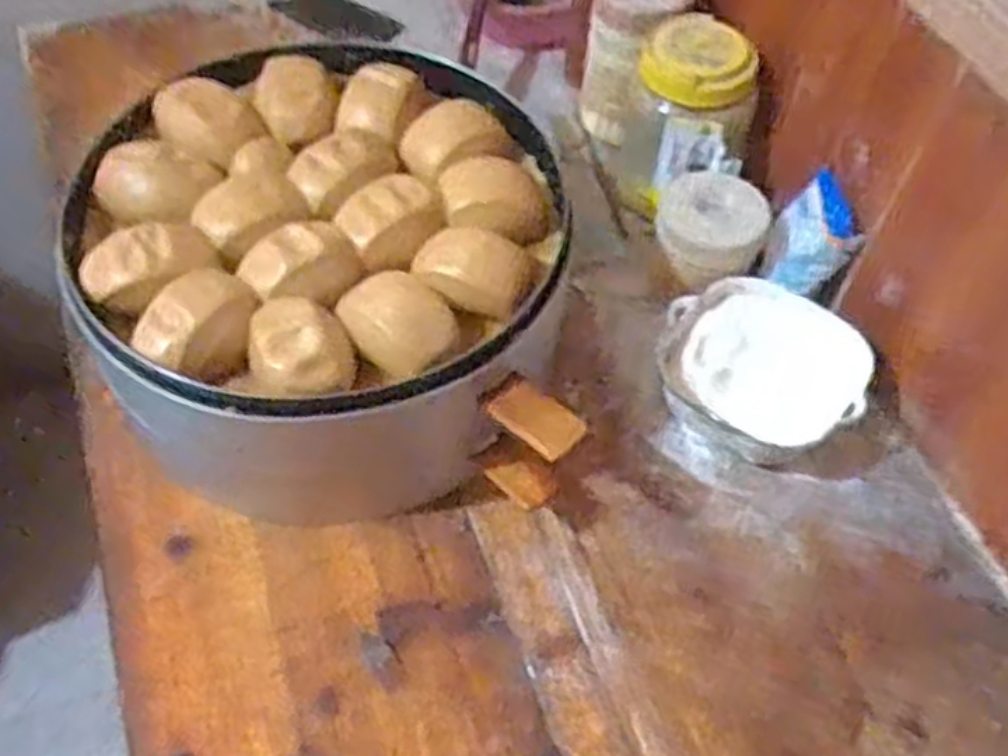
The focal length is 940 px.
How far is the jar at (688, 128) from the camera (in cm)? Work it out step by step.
Edge pixels: (700, 12), (648, 221)
True size ~ 23.4 cm
Size in the image = sqrt((700 - 648)**2 + (221 - 12)**2) = 215 px
Distance = focal length * true size / size in the image = 940 * 23.4 / 215 = 102.3 cm
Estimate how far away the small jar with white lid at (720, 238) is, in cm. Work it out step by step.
Edge pixels: (700, 171), (700, 291)
True size ~ 12.9 cm
Size in the image = 291 - 171 = 120 px
Distance = focal length * true size / size in the image = 940 * 12.9 / 120 = 101.0 cm
